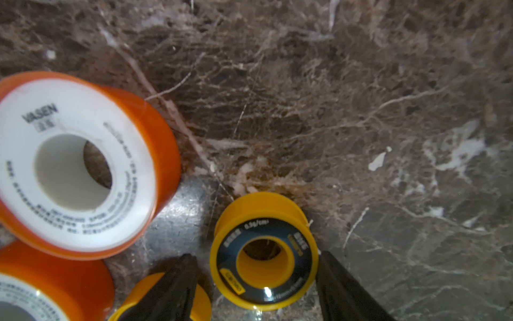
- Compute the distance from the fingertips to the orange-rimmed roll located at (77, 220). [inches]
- 3.3 inches.
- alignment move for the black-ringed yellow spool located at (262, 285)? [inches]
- Right by 0.1 inches and down by 0.4 inches.
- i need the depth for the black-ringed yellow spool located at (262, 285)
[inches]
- 3.7 inches.
